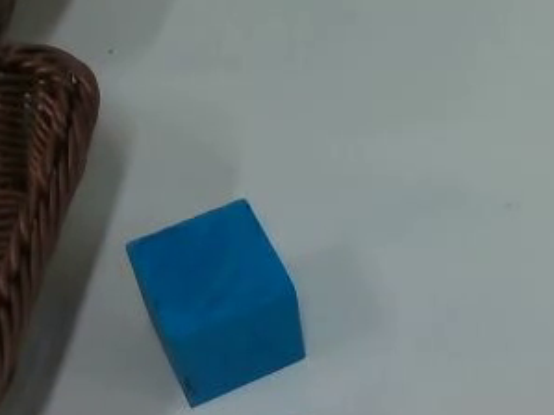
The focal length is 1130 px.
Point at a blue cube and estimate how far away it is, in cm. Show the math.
Pixel: (214, 299)
Edges: (187, 221), (256, 381)
Size in pixels = sqrt((256 - 187)^2 + (381 - 221)^2) = 174 px
Real size: about 6.8 cm
Distance from the camera = focal length * real size / size in pixels = 1130 * 6.8 / 174 = 44.2 cm
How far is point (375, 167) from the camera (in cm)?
51.2
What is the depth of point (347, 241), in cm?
48.5
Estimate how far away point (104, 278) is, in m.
0.474
